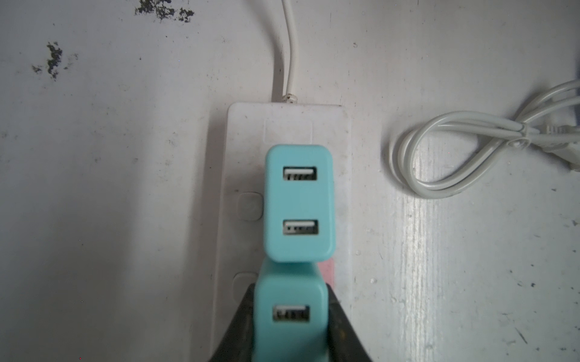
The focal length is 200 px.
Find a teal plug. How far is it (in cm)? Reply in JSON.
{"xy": [291, 293], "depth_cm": 6.9}
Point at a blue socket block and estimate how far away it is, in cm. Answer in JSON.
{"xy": [299, 194], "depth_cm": 7.4}
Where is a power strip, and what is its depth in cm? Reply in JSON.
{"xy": [262, 125], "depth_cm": 12.4}
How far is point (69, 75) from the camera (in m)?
0.159
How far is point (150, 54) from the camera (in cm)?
16.1
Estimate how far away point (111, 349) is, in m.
0.135
